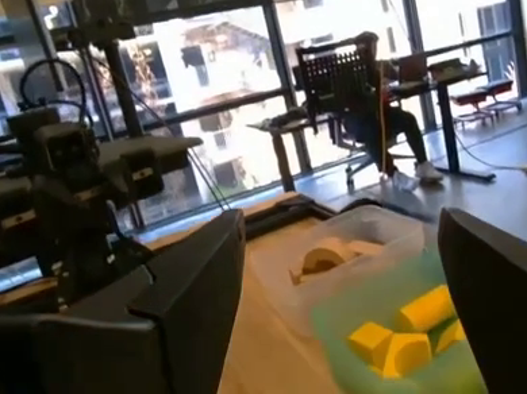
tool tip to the translucent green plastic bin located at (x=373, y=298), in tool frame
No need to be exact.
0.05 metres to the right, 0.23 metres down and 0.25 metres forward in the hand's frame.
gripper to the yellow block located at (x=427, y=311): go left or go right?
Right, as far as I can tell.
What's the forward offset of the yellow block located at (x=427, y=311) from the fingertips along the tool axis? No need to be exact.
About 0.24 metres, forward only.
